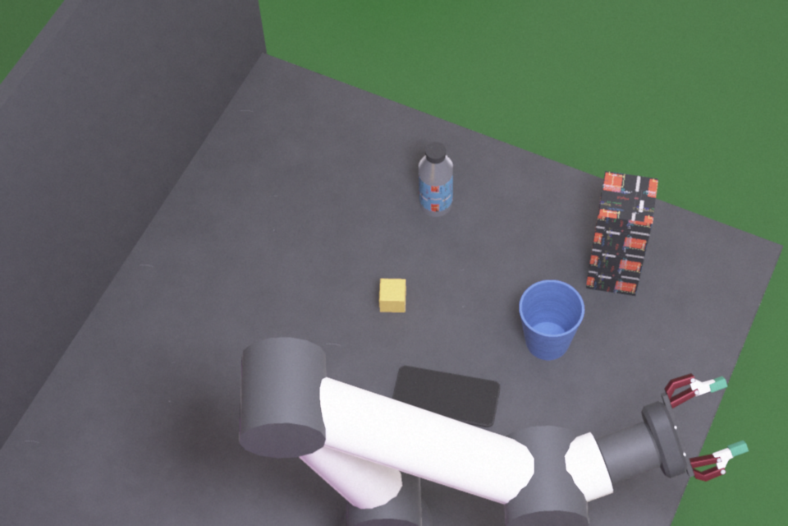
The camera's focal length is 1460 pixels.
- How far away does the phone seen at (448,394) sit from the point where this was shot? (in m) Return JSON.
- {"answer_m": 2.07}
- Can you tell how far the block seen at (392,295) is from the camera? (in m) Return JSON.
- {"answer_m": 2.12}
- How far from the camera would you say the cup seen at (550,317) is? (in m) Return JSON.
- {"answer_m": 2.12}
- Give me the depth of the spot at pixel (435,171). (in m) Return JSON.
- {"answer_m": 2.14}
